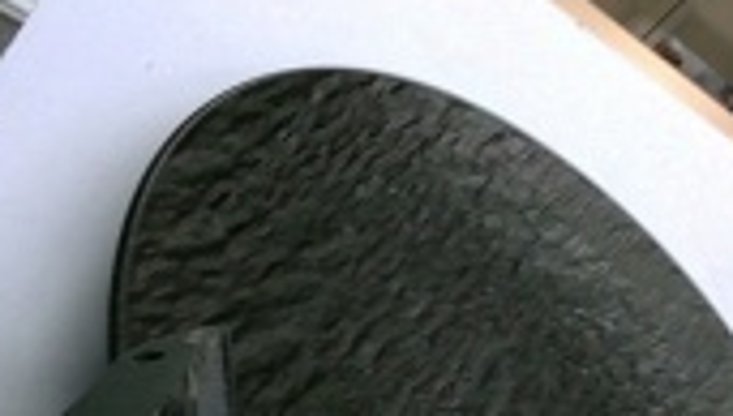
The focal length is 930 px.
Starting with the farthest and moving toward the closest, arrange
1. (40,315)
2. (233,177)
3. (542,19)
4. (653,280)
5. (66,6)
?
(542,19)
(653,280)
(66,6)
(233,177)
(40,315)

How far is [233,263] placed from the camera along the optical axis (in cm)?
18.6

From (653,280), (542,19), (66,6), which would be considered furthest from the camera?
(542,19)

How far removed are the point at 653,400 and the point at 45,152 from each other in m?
0.166

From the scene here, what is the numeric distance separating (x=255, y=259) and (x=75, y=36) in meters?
0.075

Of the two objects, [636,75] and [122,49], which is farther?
[636,75]

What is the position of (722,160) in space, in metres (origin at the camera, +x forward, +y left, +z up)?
(0.436, -0.171, 0.023)

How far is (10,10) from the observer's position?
1188 millimetres

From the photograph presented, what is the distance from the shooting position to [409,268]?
0.742ft

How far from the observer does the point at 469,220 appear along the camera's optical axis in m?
0.249

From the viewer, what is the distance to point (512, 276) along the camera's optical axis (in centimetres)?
24.8

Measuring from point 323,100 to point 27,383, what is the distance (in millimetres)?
99

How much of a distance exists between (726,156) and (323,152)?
0.936 feet

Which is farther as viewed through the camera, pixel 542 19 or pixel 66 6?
pixel 542 19

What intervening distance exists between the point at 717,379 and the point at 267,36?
0.163 m

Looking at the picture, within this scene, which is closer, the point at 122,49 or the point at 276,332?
the point at 276,332

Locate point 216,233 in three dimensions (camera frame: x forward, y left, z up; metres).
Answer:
(0.185, 0.028, -0.005)

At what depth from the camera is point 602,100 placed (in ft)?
1.288

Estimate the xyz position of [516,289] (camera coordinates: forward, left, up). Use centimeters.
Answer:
(24.6, -4.0, -2.2)

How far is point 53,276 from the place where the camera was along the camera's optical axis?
0.591 feet

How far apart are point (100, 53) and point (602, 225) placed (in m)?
0.145

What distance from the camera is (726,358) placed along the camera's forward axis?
0.267 metres

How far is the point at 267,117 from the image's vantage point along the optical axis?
213 millimetres
